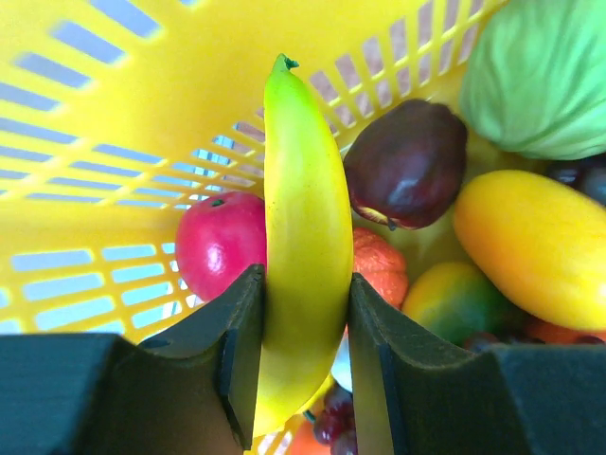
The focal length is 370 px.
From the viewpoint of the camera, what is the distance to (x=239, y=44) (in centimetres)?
14.4

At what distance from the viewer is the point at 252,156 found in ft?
0.791

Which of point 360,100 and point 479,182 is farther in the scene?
point 360,100

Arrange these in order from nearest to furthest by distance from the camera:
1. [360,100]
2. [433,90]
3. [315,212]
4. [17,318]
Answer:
[315,212] → [17,318] → [360,100] → [433,90]

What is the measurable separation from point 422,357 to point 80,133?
0.154m

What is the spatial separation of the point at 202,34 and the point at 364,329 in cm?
11.5

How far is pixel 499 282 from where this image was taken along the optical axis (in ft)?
0.619

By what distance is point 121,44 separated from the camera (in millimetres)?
120

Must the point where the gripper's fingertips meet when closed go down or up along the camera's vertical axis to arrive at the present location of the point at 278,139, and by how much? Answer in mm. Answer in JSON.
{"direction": "up", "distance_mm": 47}

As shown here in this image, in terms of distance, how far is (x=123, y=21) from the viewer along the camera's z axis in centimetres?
11.3

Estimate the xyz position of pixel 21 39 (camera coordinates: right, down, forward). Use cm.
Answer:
(-8.2, -5.5, 10.4)

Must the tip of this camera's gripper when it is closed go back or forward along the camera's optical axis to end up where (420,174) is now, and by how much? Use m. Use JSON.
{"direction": "forward", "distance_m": 0.057}

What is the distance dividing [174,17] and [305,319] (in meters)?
0.108

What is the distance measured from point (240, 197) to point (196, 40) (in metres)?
0.130

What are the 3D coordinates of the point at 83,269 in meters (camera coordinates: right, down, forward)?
(-0.123, 0.021, 0.201)

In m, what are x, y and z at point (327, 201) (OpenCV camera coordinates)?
(0.006, -0.009, 0.117)

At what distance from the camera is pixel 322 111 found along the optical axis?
226 mm

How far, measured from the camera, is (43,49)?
4.32 inches

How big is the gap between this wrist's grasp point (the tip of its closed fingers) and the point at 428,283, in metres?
0.102

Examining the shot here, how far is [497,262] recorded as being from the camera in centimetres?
18.5

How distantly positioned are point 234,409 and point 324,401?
0.174m

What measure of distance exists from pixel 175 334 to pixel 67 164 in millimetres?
126

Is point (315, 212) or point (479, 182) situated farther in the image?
point (479, 182)

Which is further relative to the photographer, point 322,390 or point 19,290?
point 322,390

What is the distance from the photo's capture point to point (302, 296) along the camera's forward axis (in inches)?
4.67

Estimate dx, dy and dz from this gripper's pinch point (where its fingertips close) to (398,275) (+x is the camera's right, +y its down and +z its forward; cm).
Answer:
(5.7, 0.9, 8.2)

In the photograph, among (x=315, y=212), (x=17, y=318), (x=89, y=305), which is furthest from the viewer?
(x=89, y=305)
